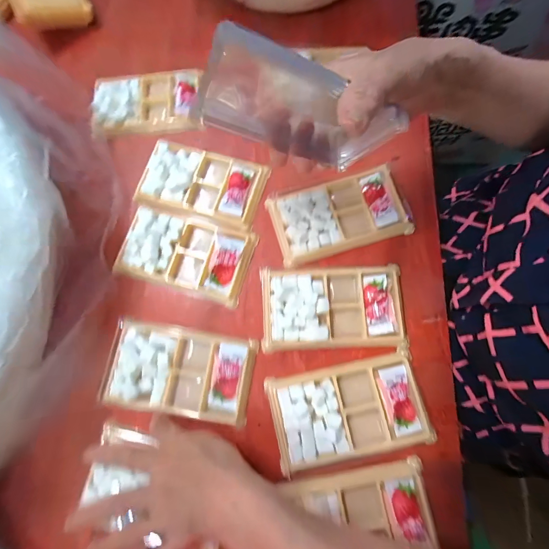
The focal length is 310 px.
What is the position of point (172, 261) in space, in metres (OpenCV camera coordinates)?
(-0.105, -0.014, 0.325)

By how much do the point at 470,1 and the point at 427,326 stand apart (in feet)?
2.14

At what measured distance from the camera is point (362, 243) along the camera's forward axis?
0.33 m

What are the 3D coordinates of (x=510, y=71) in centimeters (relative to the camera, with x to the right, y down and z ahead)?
(18.4, -15.9, 23.7)

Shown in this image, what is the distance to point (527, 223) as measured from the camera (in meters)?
0.22

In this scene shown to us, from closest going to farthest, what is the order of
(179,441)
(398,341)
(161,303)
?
(179,441) < (398,341) < (161,303)

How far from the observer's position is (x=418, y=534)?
26.6cm

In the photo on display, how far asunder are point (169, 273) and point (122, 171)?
0.16 meters

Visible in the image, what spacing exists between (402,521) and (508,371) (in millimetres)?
151

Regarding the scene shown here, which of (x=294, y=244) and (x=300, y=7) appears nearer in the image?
(x=294, y=244)

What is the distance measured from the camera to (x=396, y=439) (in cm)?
28.0

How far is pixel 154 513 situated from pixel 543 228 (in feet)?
1.19

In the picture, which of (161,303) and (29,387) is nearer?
(29,387)

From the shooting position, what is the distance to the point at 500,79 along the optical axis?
0.779ft

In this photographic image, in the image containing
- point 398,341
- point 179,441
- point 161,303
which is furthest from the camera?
point 161,303

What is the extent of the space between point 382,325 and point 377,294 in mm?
30

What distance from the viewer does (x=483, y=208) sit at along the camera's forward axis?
353 millimetres

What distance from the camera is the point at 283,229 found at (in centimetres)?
32.3

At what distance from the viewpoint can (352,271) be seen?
0.32 metres

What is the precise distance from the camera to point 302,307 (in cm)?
30.5

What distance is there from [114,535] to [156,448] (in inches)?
2.79

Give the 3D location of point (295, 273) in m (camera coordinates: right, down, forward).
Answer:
(0.022, -0.002, 0.317)

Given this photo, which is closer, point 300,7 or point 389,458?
point 389,458
